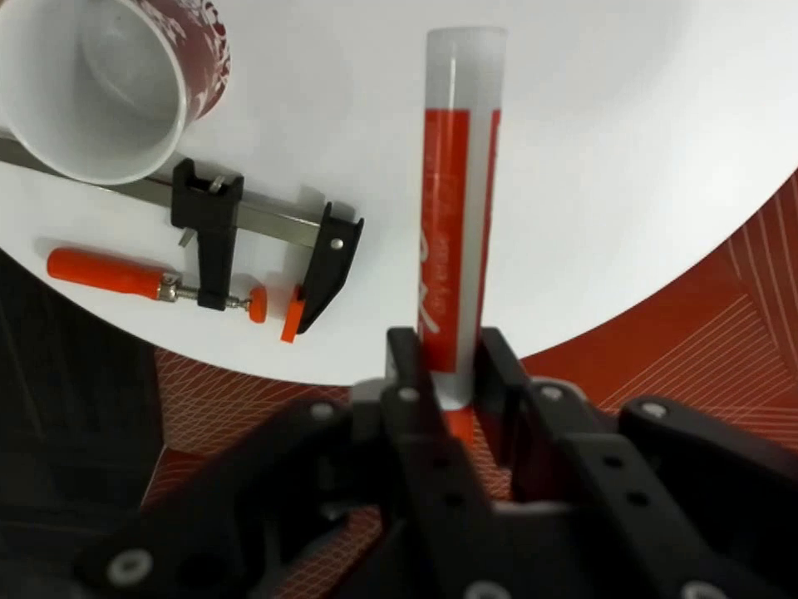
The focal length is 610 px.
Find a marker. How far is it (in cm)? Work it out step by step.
Pixel: (452, 225)
Edge pixels: (420, 214), (490, 219)
Apparent size = √((490 − 420)² + (219 − 214)²) = 70 px
Actual size ≈ 1.6 cm
Depth = focal length × actual size / apparent size = 610 × 1.6 / 70 = 13.9 cm
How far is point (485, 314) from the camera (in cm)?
44.0
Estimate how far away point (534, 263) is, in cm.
41.5
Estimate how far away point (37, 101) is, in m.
0.31
